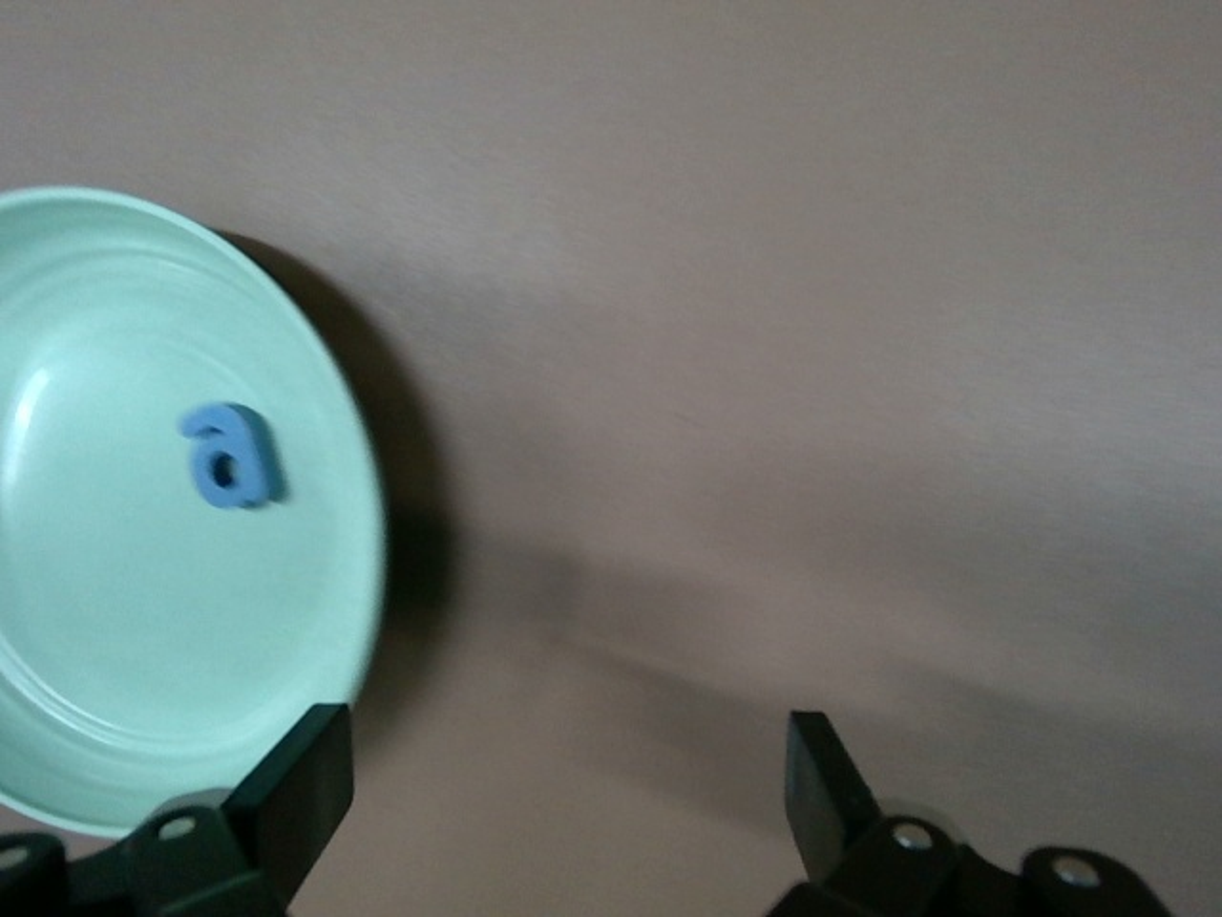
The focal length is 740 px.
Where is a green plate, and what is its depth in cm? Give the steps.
Pixel: (117, 631)
Edge pixels: (193, 222), (193, 789)
Size in the image = 789 - 222 = 567 px
Actual size: about 17.9 cm
Depth = focal length * actual size / size in the image = 740 * 17.9 / 567 = 23.4 cm
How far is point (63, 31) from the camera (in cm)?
23.7
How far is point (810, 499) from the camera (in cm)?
21.1
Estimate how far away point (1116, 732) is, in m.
0.20
